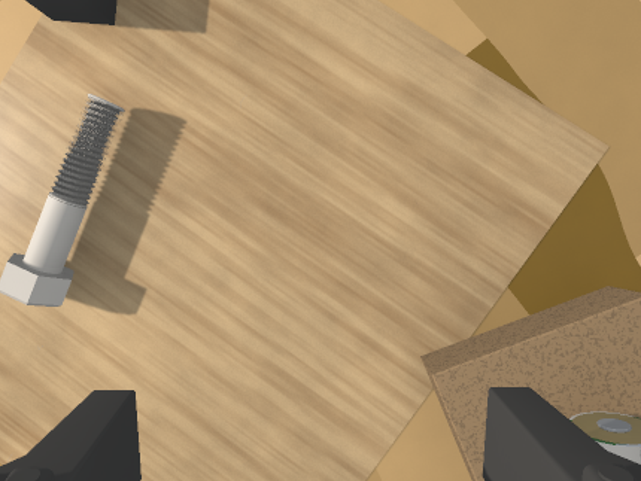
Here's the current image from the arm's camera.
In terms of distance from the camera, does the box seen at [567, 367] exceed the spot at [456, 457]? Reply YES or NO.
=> NO
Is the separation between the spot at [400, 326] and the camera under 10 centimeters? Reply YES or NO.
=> NO
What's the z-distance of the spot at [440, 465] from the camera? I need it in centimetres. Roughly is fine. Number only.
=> 25
